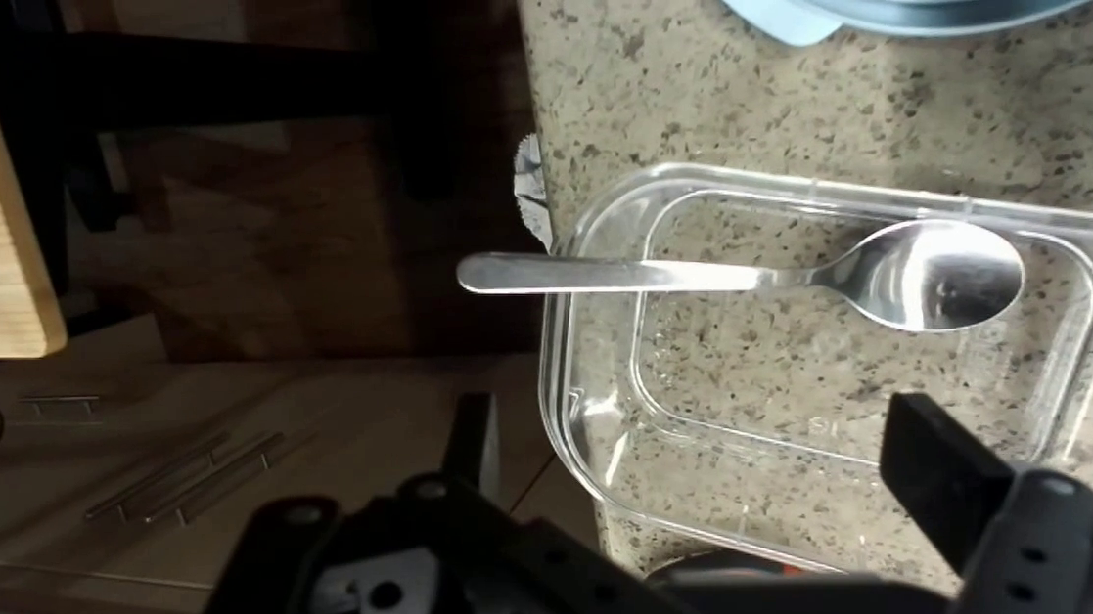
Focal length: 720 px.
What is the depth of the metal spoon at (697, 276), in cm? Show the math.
Physical size ~ 18.9 cm
Opposite edges: (458, 276), (1024, 276)
Apparent size = 1024 - 458 = 566 px
Distance = focal length * physical size / apparent size = 720 * 18.9 / 566 = 24.0 cm
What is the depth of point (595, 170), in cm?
28.5
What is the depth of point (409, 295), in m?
1.32
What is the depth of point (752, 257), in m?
0.28
